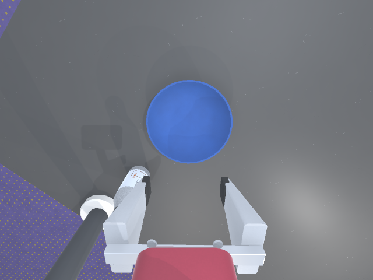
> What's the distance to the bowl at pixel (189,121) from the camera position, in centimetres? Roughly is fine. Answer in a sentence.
Relative to the camera, the bowl at pixel (189,121) sits at a depth of 38 cm.
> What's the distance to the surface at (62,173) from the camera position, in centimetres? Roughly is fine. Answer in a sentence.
Relative to the camera, the surface at (62,173) sits at a depth of 43 cm.
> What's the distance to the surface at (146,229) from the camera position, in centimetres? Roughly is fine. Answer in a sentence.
Relative to the camera, the surface at (146,229) sits at a depth of 49 cm.
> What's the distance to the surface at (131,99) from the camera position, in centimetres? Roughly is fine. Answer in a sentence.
Relative to the camera, the surface at (131,99) sits at a depth of 37 cm.
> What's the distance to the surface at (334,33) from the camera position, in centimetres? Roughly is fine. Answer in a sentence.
Relative to the camera, the surface at (334,33) sits at a depth of 33 cm.
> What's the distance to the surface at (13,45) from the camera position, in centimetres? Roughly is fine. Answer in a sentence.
Relative to the camera, the surface at (13,45) sits at a depth of 34 cm.
